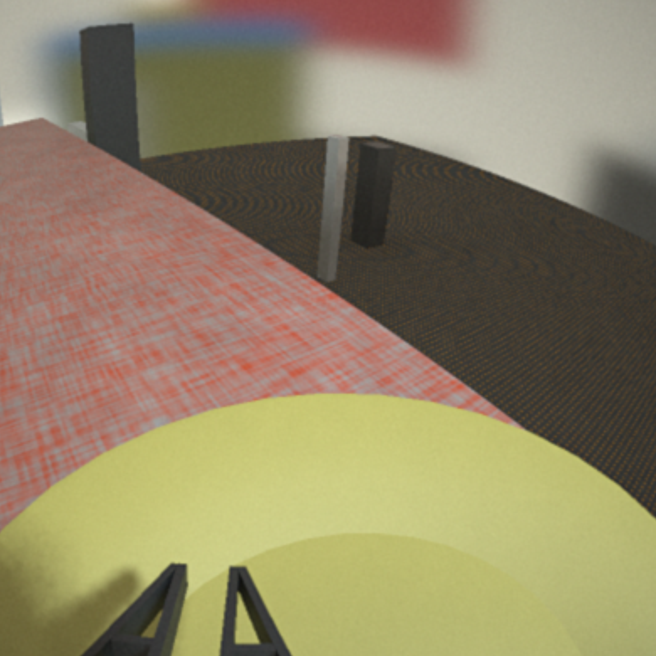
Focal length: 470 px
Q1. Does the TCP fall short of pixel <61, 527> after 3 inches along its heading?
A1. no

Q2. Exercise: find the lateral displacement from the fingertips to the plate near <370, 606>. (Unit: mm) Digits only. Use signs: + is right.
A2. 43

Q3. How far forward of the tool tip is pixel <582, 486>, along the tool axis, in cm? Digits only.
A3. 4

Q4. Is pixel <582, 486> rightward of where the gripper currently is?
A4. yes

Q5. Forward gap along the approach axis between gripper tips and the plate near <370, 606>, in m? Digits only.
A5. 0.02

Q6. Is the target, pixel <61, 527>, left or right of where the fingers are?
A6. left

